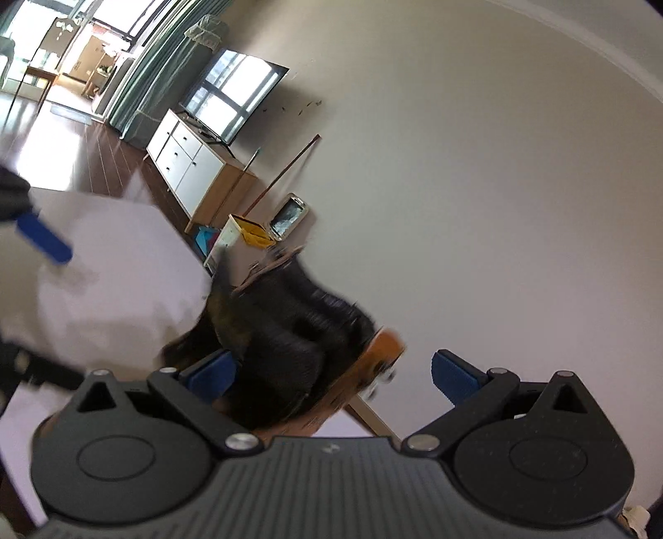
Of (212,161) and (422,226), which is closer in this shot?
(422,226)

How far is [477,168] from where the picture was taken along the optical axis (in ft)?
4.470

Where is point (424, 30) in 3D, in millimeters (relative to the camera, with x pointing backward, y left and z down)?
(-1500, -616, -1725)

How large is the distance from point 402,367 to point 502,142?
1.286 metres

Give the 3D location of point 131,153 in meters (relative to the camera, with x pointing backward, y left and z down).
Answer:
(-2.304, 1.955, -1.254)

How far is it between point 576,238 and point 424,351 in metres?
0.953

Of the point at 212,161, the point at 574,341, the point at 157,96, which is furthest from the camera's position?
the point at 157,96

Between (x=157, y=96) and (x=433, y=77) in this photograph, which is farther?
(x=157, y=96)

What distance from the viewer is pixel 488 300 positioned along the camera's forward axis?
131.4 centimetres

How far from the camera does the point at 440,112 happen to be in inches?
57.26

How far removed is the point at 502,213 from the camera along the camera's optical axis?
129.9cm

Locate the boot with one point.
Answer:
(298, 332)

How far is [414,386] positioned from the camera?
1451mm

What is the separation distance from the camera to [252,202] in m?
1.954

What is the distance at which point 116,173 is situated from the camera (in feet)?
6.015

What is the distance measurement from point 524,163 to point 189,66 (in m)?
2.984

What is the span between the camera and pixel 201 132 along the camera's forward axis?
2.016 m

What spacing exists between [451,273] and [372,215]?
51.3cm
